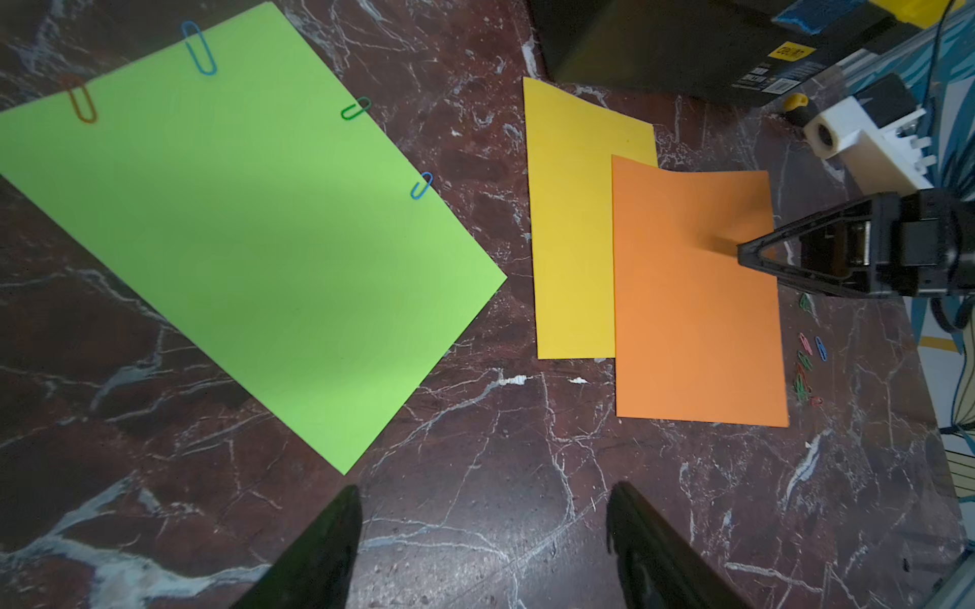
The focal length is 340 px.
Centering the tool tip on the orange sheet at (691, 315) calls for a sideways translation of 186mm to the right.
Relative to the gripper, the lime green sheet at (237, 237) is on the left.
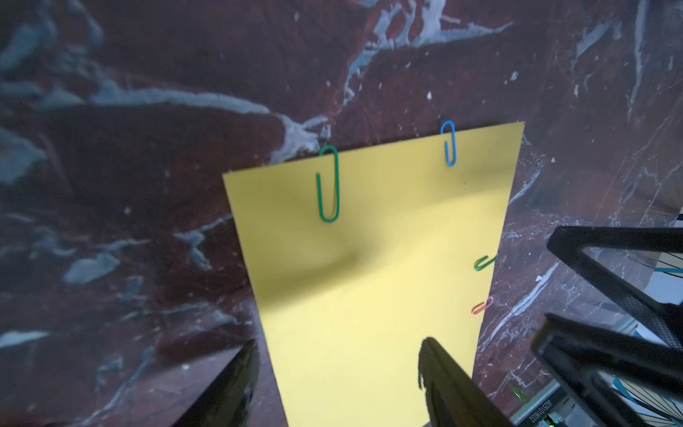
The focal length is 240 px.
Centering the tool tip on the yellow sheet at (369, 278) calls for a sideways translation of 14mm to the right.
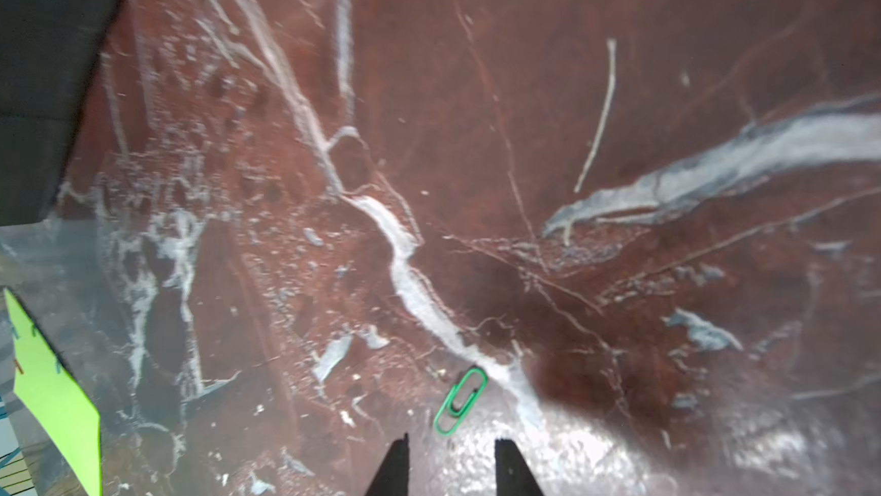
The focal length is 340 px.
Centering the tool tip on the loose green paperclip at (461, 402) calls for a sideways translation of 3mm to the right.
